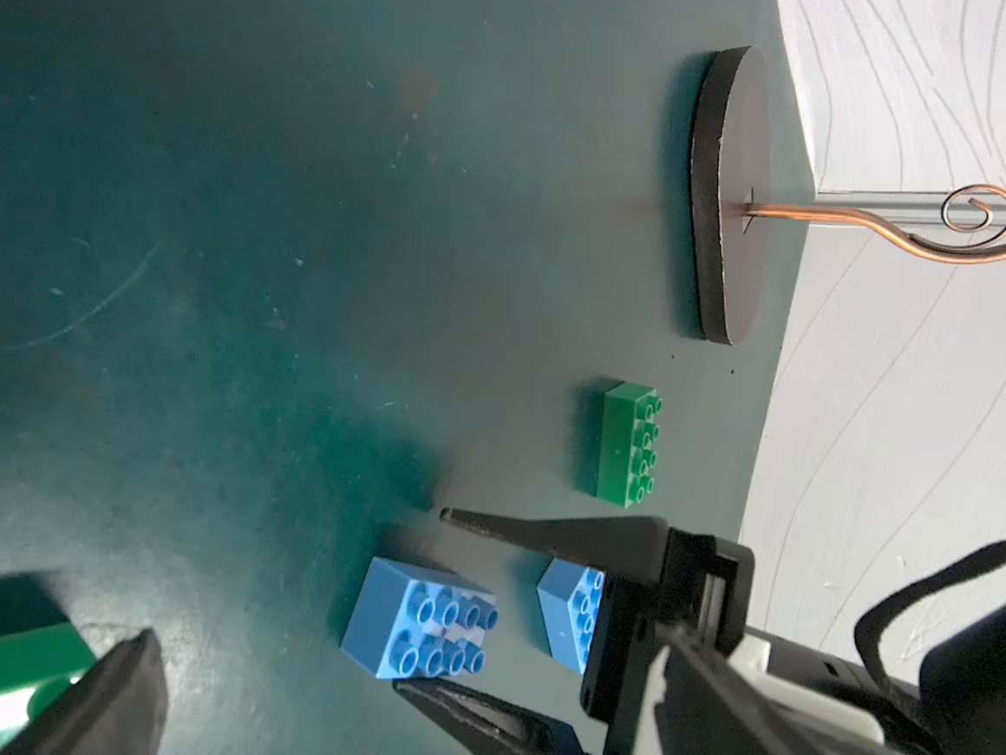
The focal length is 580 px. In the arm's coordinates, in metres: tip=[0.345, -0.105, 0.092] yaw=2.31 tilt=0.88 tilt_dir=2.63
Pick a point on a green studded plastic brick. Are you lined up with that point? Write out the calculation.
Green studded plastic brick: at (628, 458)
Going straight down, the gripper lands at: (179, 519)
Offset right in the picture: about 0.249 m
Offset up in the picture: about -0.058 m (as if seen from straight overhead; perspective puts the point's pixel above the landing spot)
Picture right, in the arm's axes = (cos(yaw), sin(yaw)) = (cos(2.31), sin(2.31)) = (-0.674, 0.739)
Picture up, in the arm's axes = (-sin(yaw), cos(yaw)) = (-0.739, -0.674)
Move = offset right * picture right + offset up * picture up = 0.249 * (-0.674, 0.739) + (-0.058) * (-0.739, -0.674) = (-0.125, 0.223) m
Goal = tip + move = (0.345, -0.105) + (-0.125, 0.223) = (0.220, 0.118) m
Distance to move = sqrt((-0.125)^2 + 0.223^2) = 0.256 m
Lined up (within 0.02 m)? 0.256 >= 0.02, so no
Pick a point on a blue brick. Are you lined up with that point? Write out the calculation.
Blue brick: at (420, 620)
Going straight down, the gripper lands at: (179, 519)
Offset right in the picture: about 0.073 m
Offset up in the picture: about -0.060 m
Picture right, in the arm's axes = (cos(yaw), sin(yaw)) = (cos(2.31), sin(2.31)) = (-0.674, 0.739)
Picture up, in the arm's axes = (-sin(yaw), cos(yaw)) = (-0.739, -0.674)
Move = offset right * picture right + offset up * picture up = 0.073 * (-0.674, 0.739) + (-0.060) * (-0.739, -0.674) = (-0.005, 0.094) m
Goal = tip + move = (0.345, -0.105) + (-0.005, 0.094) = (0.340, -0.011) m
Distance to move = sqrt((-0.005)^2 + 0.094^2) = 0.094 m
Lined up (within 0.02 m)? 0.094 >= 0.02, so no
